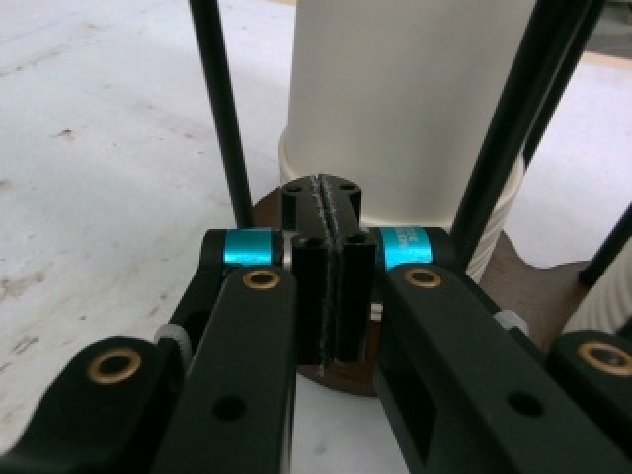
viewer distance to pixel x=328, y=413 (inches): 5.2
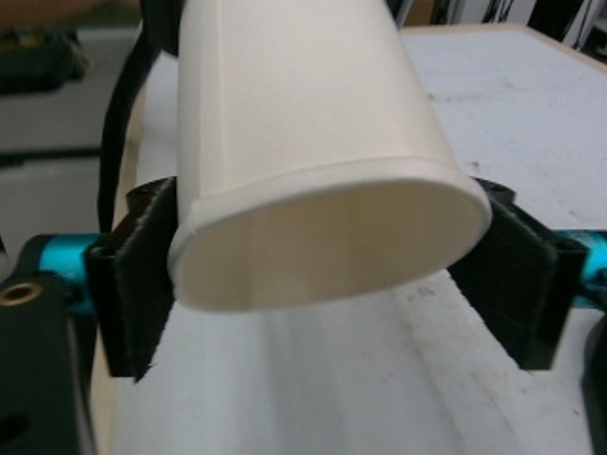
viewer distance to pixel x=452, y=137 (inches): 14.2
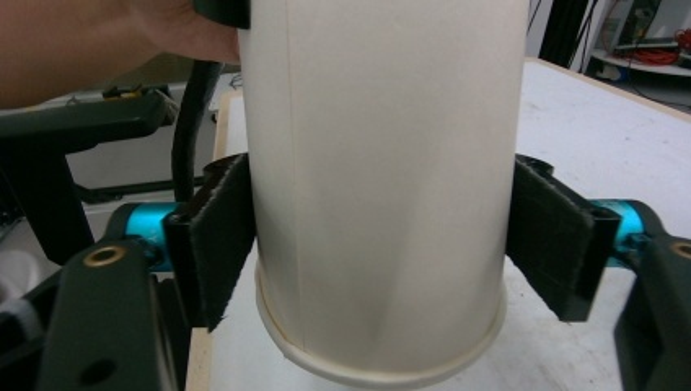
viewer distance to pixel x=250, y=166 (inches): 3.7
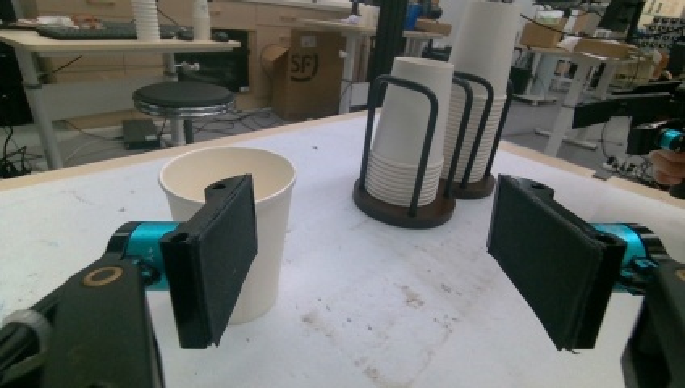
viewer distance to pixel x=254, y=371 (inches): 7.4
